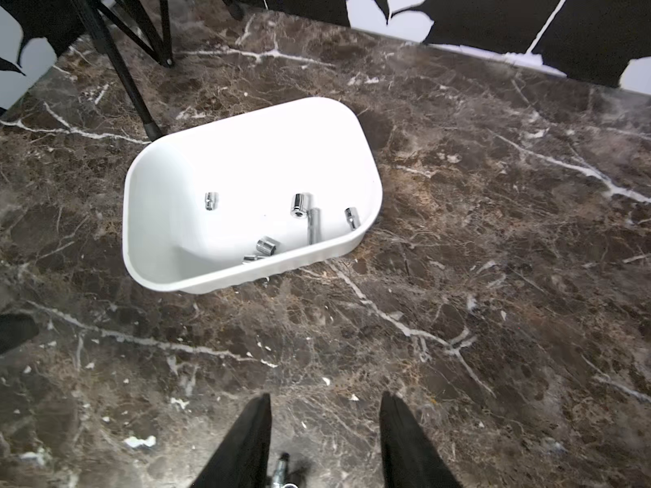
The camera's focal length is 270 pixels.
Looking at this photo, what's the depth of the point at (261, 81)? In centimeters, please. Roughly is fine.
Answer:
Around 41 centimeters.
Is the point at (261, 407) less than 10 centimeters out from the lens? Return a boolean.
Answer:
True
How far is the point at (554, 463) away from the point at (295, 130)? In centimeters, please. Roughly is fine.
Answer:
Estimated: 37 centimeters.
